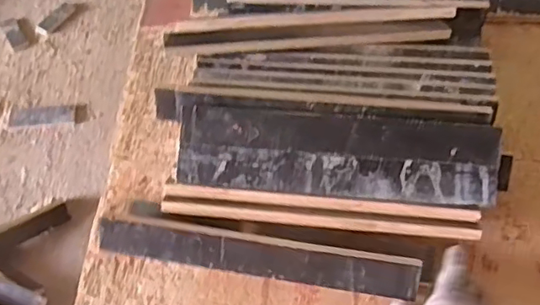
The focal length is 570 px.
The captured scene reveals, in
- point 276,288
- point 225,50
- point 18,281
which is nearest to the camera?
point 276,288

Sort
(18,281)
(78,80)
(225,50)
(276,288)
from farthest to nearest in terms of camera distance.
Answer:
(78,80) → (18,281) → (225,50) → (276,288)

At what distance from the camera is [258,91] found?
711 mm

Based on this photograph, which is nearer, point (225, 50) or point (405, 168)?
point (405, 168)

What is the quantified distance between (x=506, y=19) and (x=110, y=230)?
0.65 m

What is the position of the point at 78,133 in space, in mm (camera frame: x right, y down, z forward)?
(-540, -53, 1606)

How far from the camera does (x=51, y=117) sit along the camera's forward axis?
1621mm

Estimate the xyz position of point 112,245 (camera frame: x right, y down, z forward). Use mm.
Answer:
(-192, 113, 692)

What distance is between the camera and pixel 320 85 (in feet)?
2.33

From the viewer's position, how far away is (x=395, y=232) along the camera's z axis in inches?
26.39

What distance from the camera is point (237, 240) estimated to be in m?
0.66

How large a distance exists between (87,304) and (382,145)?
1.300ft

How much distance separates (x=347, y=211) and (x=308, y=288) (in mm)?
102

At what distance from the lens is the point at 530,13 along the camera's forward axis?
87.6cm

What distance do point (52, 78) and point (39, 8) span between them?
347 mm

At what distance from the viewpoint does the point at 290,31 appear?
30.45 inches

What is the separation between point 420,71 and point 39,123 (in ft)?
4.08

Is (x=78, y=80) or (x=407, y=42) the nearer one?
(x=407, y=42)

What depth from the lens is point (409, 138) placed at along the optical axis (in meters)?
0.67

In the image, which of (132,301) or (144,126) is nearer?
(132,301)

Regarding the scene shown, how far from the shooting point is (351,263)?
2.133ft

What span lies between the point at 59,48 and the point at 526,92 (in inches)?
56.24

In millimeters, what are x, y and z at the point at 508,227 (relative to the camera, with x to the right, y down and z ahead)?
(295, 92, 704)
